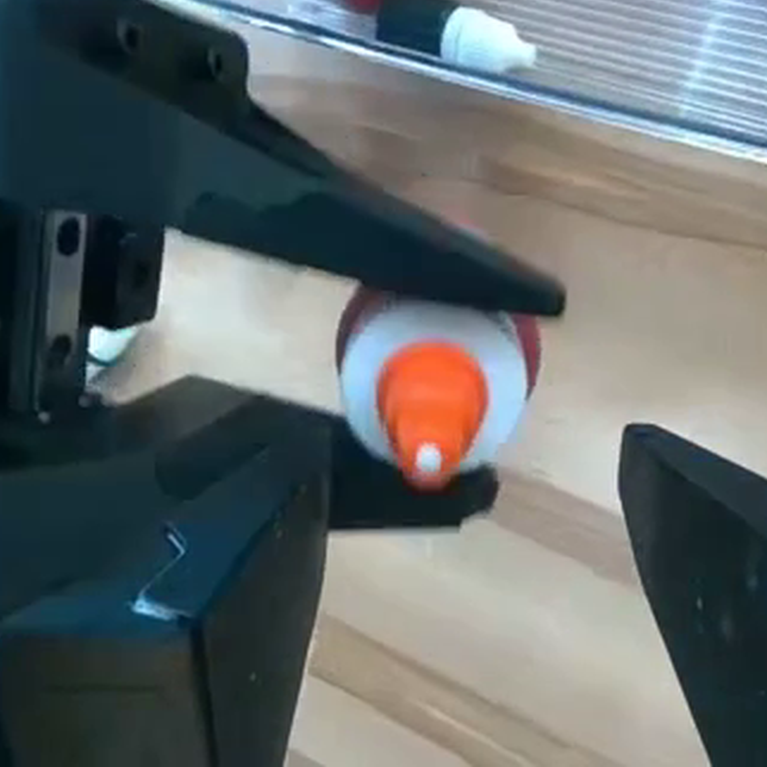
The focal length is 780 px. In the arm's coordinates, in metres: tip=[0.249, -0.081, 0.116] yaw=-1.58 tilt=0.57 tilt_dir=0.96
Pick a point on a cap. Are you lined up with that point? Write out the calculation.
Cap: pixel (434, 394)
Spot straight below the gripper: (492, 468)
Offset right in the image ≈ -0.005 m
Offset up in the image ≈ 0.011 m
Image right, in the arm's axes = (cos(yaw), sin(yaw)) = (cos(-1.58), sin(-1.58)) = (-0.009, -1.000)
Image up, in the arm's axes = (-sin(yaw), cos(yaw)) = (1.000, -0.009)
Move = offset right × image right + offset up × image up = -0.005 × (-0.009, -1.000) + 0.011 × (1.000, -0.009) = (0.011, 0.005) m
New position = tip + move = (0.249, -0.081) + (0.011, 0.005) = (0.260, -0.076) m
Length of the move = √(0.011² + 0.005²) = 0.012 m
Lined up (within 0.02 m)? 0.012 < 0.02, so yes
